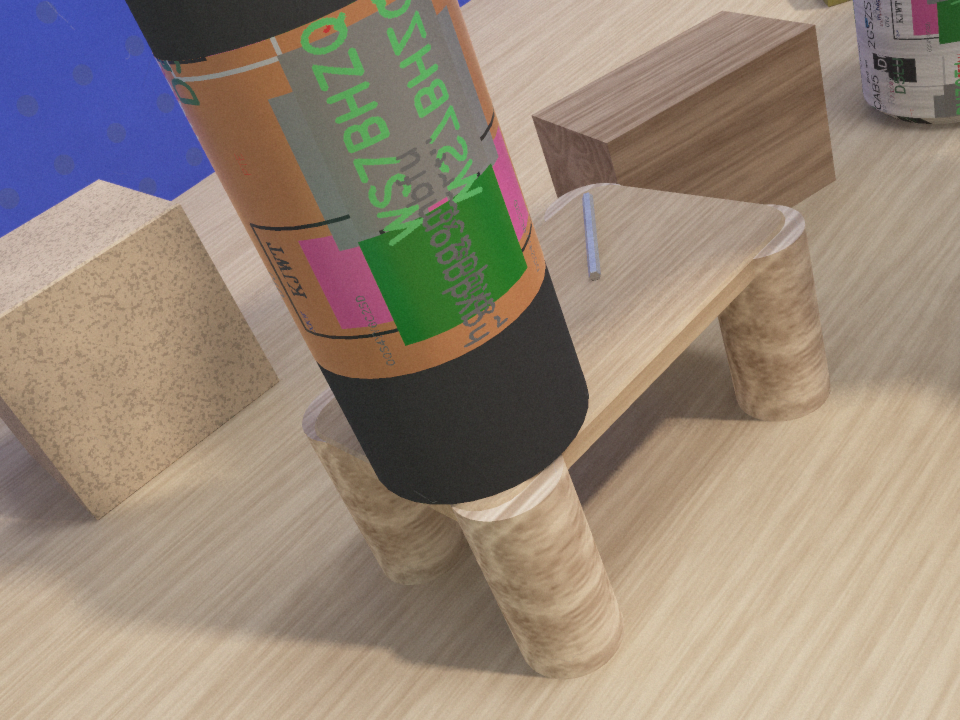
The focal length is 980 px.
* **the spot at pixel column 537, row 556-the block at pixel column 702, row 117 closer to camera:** the spot at pixel column 537, row 556
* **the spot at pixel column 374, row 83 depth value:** 17.8 centimeters
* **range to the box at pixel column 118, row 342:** 37.8 centimeters
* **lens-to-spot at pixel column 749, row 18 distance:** 40.2 centimeters
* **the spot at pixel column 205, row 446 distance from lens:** 40.9 centimeters
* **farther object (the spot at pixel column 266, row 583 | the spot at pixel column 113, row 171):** the spot at pixel column 113, row 171
